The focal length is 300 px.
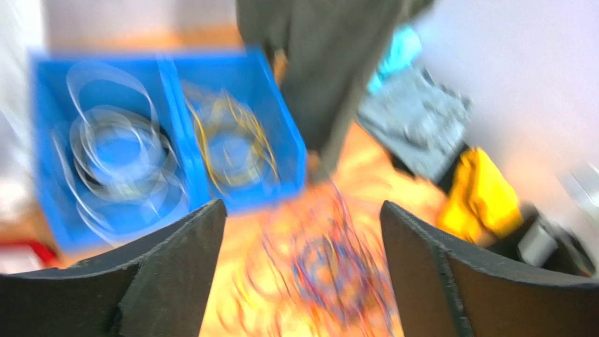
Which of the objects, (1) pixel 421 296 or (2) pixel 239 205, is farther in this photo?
(2) pixel 239 205

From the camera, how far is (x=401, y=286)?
11.6cm

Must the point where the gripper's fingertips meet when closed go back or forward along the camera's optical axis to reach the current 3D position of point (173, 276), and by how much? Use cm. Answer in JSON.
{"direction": "back", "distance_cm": 5.9}

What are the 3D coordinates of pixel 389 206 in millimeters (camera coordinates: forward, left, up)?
(135, -38, -16)

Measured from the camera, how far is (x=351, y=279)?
460mm

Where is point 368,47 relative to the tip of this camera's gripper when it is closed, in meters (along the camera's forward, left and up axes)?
(0.202, -0.076, 0.163)

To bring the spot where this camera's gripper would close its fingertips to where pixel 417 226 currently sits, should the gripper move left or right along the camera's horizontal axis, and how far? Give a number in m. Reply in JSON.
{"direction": "right", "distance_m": 0.041}

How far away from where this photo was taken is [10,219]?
14.48 inches

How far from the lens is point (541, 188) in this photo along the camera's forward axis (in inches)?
24.80

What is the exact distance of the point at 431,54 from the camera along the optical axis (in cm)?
70.8

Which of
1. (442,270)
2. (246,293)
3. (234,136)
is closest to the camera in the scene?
(442,270)

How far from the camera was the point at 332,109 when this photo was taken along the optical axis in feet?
1.453

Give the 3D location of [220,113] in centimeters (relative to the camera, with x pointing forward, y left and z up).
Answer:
(53.1, 14.5, 10.1)

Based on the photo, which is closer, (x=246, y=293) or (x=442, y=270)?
(x=442, y=270)

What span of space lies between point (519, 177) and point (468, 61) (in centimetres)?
27.6

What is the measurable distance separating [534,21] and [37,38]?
77.1 centimetres

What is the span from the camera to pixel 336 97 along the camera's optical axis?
42.7cm

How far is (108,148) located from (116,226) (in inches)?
5.93

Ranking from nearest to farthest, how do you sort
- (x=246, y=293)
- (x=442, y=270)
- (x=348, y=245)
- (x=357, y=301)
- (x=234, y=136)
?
(x=442, y=270) < (x=246, y=293) < (x=357, y=301) < (x=348, y=245) < (x=234, y=136)

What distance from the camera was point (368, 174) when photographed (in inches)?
22.80

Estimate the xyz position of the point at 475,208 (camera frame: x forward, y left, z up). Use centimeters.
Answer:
(57.8, -32.9, -7.2)

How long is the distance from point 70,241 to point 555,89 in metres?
0.782

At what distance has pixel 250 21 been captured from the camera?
548 millimetres

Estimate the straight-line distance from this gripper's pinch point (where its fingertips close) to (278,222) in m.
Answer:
0.334

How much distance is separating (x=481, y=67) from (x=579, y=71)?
16.0 cm

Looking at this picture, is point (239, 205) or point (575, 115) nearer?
point (239, 205)

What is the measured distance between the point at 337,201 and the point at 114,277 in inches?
18.68
